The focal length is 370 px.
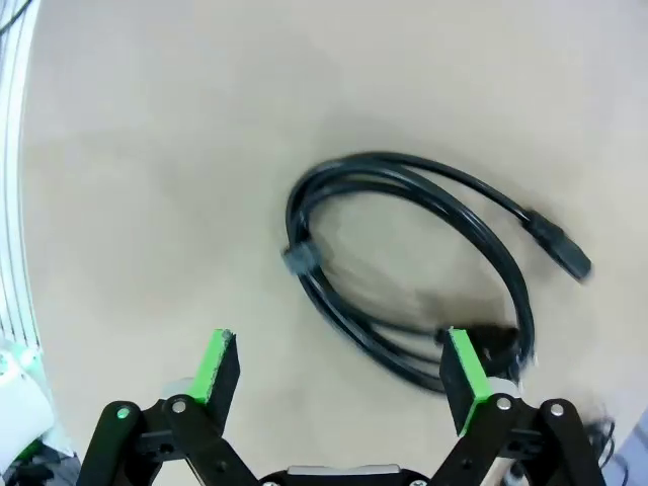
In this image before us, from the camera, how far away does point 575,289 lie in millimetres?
207

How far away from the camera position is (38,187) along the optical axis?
0.195 metres

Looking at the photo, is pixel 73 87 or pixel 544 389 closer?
pixel 73 87

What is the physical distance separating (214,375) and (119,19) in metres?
0.203

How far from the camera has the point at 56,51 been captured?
0.546ft

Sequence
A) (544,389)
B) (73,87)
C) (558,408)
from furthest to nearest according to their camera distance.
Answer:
1. (544,389)
2. (73,87)
3. (558,408)

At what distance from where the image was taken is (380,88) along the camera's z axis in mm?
175

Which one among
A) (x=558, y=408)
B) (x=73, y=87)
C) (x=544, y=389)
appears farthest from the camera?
(x=544, y=389)

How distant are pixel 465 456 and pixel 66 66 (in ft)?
0.901

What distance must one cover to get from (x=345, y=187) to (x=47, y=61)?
0.215 metres

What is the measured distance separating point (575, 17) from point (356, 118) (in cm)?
15.6

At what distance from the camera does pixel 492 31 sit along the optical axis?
16.2cm

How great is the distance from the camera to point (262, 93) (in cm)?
17.8

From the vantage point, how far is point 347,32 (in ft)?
0.546

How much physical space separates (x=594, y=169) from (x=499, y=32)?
0.102 m

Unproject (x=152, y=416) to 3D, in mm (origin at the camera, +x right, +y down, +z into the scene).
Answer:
(-51, 48, 92)

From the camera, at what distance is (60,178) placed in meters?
0.193

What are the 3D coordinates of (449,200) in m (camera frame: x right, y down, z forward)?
(0.061, -0.025, 0.176)

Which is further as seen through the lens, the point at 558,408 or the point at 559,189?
the point at 559,189

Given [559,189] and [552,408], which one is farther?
[559,189]

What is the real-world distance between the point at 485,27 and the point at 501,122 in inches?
2.12

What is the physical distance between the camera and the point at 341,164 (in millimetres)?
180

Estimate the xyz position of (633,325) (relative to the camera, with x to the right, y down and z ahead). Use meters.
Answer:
(0.244, 0.059, 0.216)
